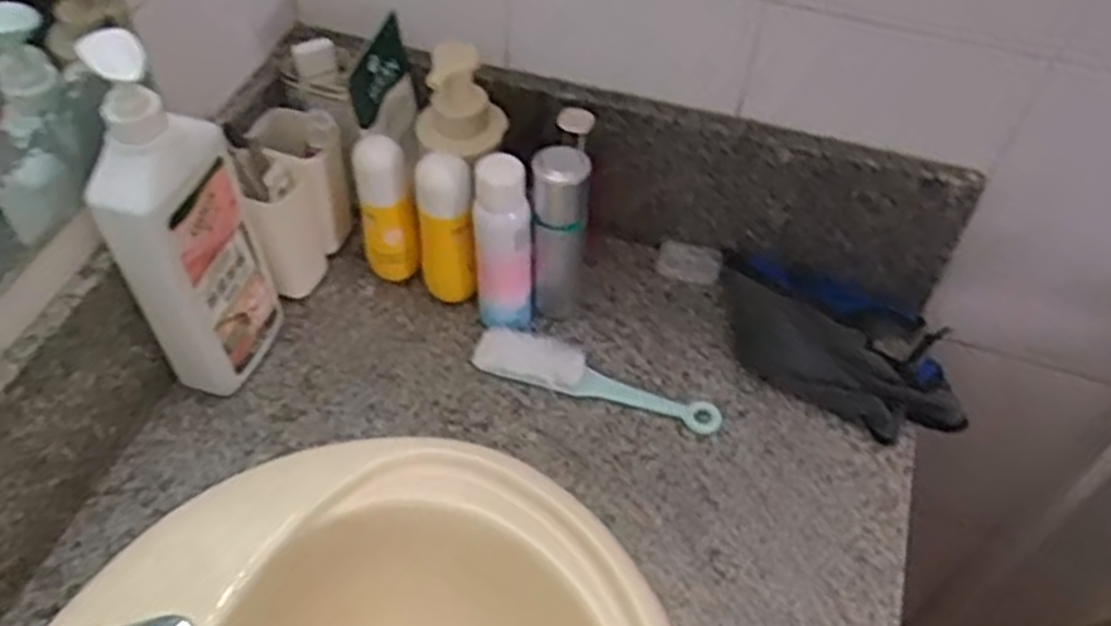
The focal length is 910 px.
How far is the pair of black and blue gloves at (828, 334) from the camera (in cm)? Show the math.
Opposite edges: (721, 284), (965, 412)
Physical span parallel to the image plane ≈ 23.1 cm
Span in the image = √((965 − 721)² + (412 − 284)²) = 276 px
Depth = focal length × physical span ÷ span in the image = 910 × 23.1 ÷ 276 = 76.2 cm
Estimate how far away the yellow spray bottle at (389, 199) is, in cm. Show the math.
Opposite edges: (376, 133), (397, 283)
Physical span parallel to the image plane ≈ 12.8 cm
Span in the image = √((397 − 376)² + (283 − 133)²) = 151 px
Depth = focal length × physical span ÷ span in the image = 910 × 12.8 ÷ 151 = 77.1 cm
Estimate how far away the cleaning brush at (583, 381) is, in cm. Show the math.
Opposite edges: (476, 343), (721, 415)
Physical span parallel to the image plane ≈ 20.8 cm
Span in the image = √((721 − 476)² + (415 − 343)²) = 255 px
Depth = focal length × physical span ÷ span in the image = 910 × 20.8 ÷ 255 = 74.2 cm
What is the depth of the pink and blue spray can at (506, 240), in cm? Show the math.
Opposite edges: (499, 151), (508, 328)
Physical span parallel to the image plane ≈ 14.3 cm
Span in the image = √((508 − 499)² + (328 − 151)²) = 177 px
Depth = focal length × physical span ÷ span in the image = 910 × 14.3 ÷ 177 = 73.5 cm
